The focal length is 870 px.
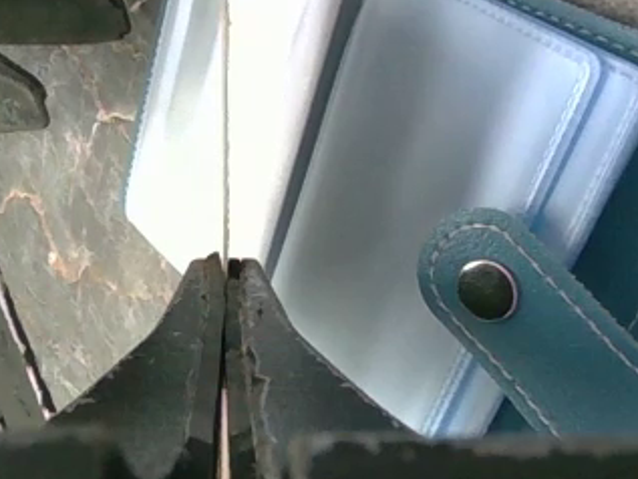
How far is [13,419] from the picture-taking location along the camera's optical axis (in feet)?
1.16

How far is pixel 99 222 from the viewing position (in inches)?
11.13

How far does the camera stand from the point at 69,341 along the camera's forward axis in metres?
0.31

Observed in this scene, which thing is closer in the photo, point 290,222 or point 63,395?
point 290,222

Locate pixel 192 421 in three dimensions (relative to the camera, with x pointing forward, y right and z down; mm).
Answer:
(80, -12, 16)

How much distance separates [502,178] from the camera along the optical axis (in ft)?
0.47

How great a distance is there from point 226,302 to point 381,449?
3.38 inches

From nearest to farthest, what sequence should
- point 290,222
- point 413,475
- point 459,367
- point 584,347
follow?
point 413,475 < point 584,347 < point 459,367 < point 290,222

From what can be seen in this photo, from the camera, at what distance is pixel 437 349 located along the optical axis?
0.16 m

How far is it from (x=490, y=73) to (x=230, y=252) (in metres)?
0.09

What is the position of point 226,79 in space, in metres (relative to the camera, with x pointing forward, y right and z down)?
(0.202, -0.022, -0.038)

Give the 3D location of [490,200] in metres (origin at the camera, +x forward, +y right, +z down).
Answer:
(0.146, 0.027, -0.007)

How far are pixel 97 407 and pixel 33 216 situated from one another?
26.1cm

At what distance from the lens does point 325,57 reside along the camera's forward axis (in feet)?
0.58

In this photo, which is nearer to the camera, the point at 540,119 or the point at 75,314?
the point at 540,119

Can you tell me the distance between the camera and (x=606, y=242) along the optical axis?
0.13 m

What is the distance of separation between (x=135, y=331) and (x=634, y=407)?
175mm

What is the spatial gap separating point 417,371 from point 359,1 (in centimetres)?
7.1

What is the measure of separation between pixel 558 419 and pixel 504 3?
0.07 m

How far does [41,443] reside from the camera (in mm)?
33

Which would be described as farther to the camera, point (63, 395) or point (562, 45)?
point (63, 395)

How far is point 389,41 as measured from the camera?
0.16m

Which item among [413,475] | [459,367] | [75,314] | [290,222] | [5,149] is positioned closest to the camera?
[413,475]
